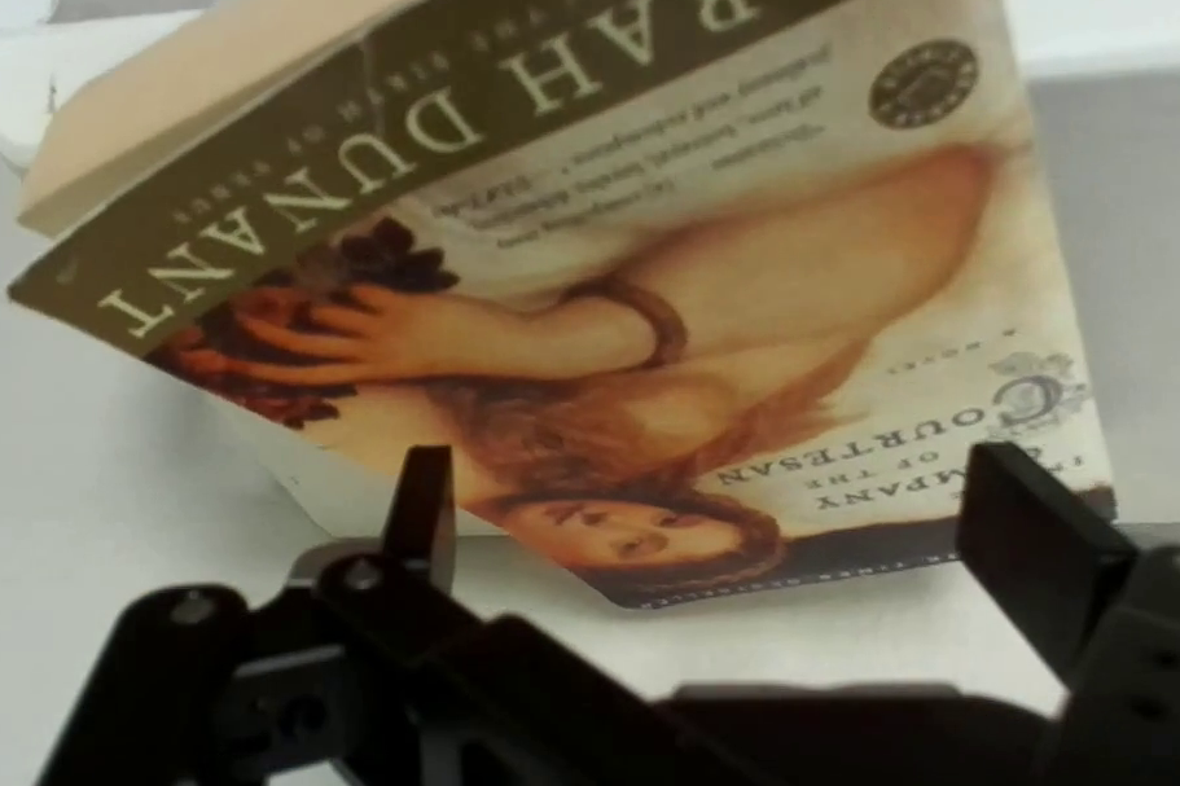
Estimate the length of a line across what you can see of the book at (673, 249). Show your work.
Real size ≈ 13.6 cm
Edges: (159, 366), (1040, 166)
Size in pixels = √((1040 − 159)² + (366 − 166)²) = 903 px
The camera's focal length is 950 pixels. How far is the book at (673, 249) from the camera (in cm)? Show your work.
Distance from the camera = focal length × real size / size in pixels = 950 × 13.6 / 903 = 14.3 cm
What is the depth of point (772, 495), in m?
0.205
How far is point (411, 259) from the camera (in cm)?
14.1
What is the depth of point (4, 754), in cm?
28.7
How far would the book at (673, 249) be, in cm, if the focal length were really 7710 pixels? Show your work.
Distance from the camera = focal length × real size / size in pixels = 7710 × 13.6 / 903 = 116.1 cm
